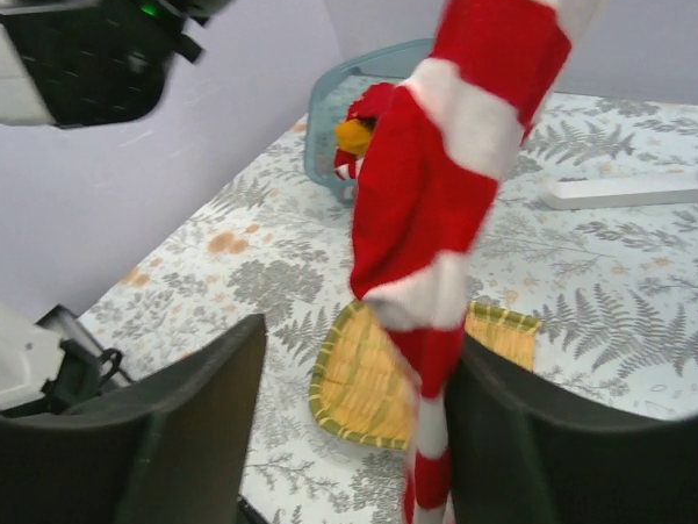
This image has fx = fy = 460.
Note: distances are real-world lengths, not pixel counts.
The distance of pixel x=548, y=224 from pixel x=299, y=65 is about 0.615 meters.
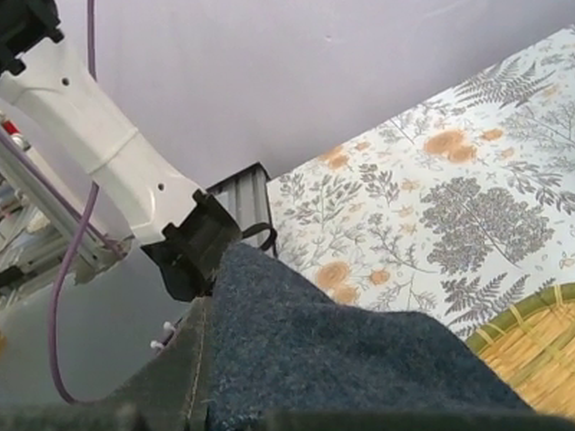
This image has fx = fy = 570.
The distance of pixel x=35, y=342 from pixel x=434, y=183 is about 0.598 meters.
